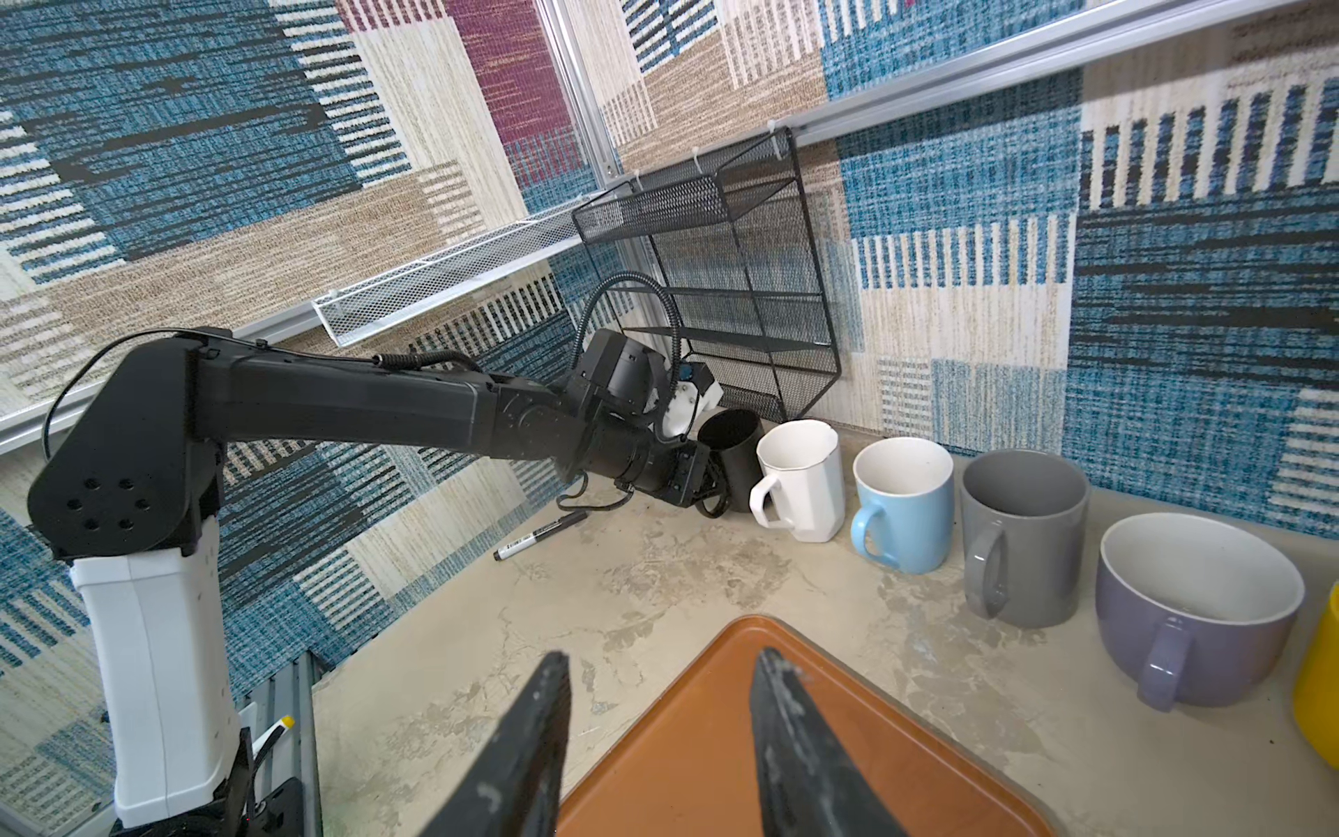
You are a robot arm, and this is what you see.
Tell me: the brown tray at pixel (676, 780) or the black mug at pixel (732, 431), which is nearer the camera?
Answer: the brown tray
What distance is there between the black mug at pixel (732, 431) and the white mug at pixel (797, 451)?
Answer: 9 centimeters
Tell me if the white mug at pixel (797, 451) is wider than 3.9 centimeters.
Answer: yes
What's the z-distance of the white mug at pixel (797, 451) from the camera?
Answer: 53 centimeters
